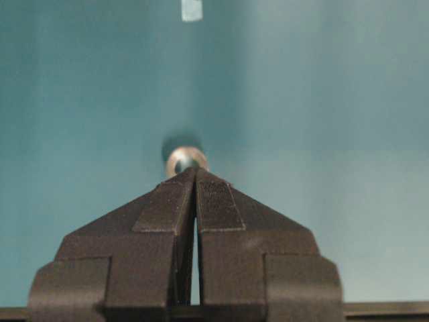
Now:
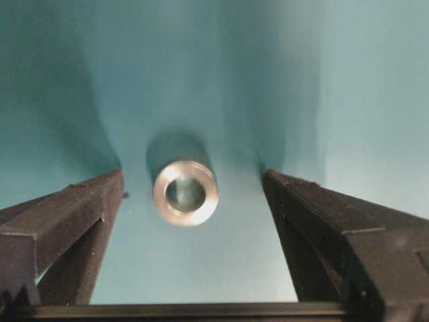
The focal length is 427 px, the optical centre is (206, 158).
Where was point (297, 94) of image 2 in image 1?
[257, 107]
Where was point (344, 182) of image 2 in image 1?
[290, 164]
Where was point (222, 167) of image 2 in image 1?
[210, 154]
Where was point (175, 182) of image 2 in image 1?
[180, 163]
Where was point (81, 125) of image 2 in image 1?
[121, 125]
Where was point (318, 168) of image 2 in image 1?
[272, 155]
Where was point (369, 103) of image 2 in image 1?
[303, 113]
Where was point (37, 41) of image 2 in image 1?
[97, 73]
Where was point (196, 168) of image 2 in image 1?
[194, 152]
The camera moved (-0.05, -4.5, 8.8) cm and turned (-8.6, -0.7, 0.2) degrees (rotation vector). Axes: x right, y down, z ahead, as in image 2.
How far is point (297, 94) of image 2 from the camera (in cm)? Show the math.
Match in image 1: (257, 107)
Lens distortion: small
With the camera's turn undone = (257, 107) rotated by (8.6, 0.7, -0.2) degrees = (264, 40)
Shift in y = 40 - 94 = -54 px
Pixels from centre = 40 - 158 = -118 px
Depth = (focal length * move down - pixels from centre * move ahead) / shift = (427 * (-4.5) - (-118) * 8.8) / (-54) = (-1921.5 - (-1038.4)) / (-54) = -883.1 / (-54) = 16.4 cm
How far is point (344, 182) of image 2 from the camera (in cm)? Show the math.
Match in image 1: (290, 164)
Lens distortion: small
With the camera's turn undone = (290, 164) rotated by (8.6, 0.7, -0.2) degrees = (296, 99)
Shift in y = 99 - 182 = -83 px
Pixels from centre = 99 - 158 = -59 px
Depth = (focal length * move down - pixels from centre * move ahead) / shift = (427 * (-4.5) - (-59) * 8.8) / (-83) = (-1921.5 - (-519.2)) / (-83) = -1402.3 / (-83) = 16.9 cm
